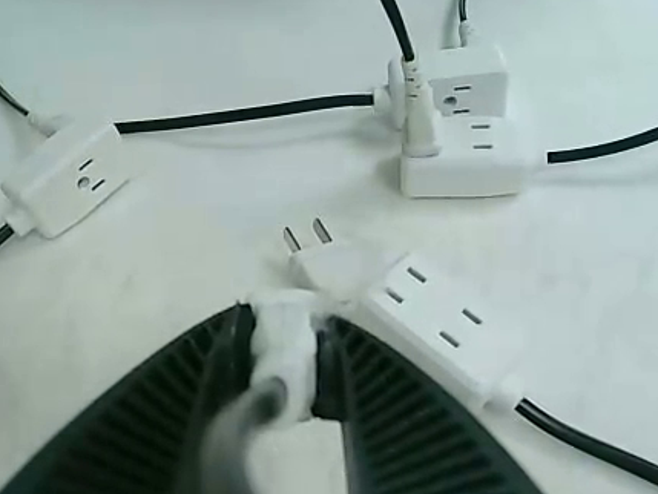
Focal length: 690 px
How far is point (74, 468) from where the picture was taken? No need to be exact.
9cm

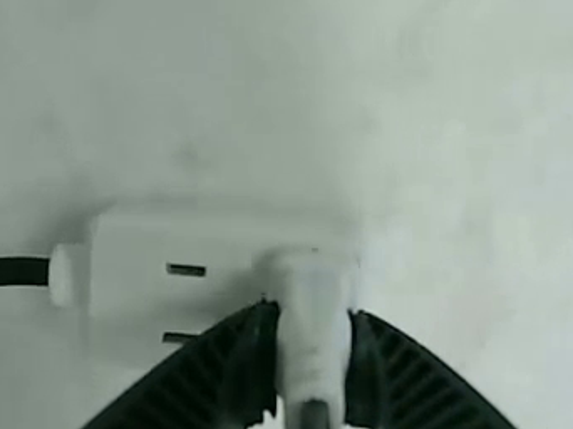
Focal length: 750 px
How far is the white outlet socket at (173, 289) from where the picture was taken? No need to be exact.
14cm

